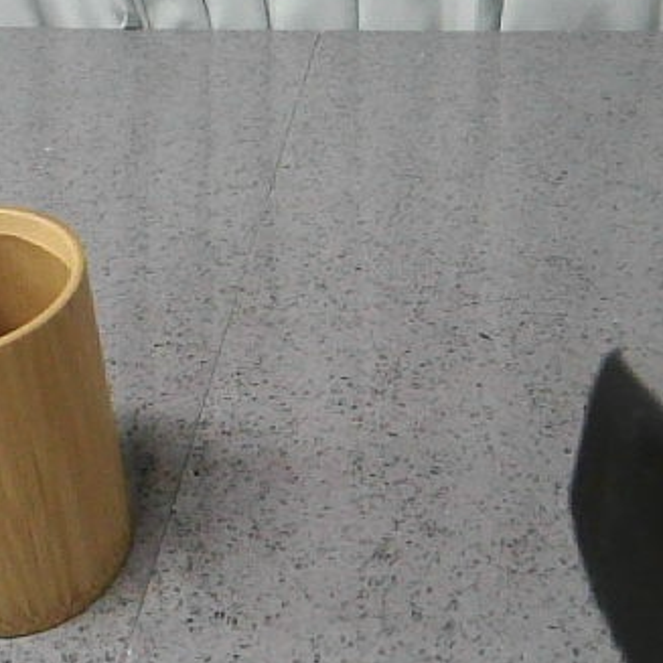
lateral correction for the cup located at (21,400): left
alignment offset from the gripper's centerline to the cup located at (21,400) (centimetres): 7 left and 9 down
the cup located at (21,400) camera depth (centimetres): 30
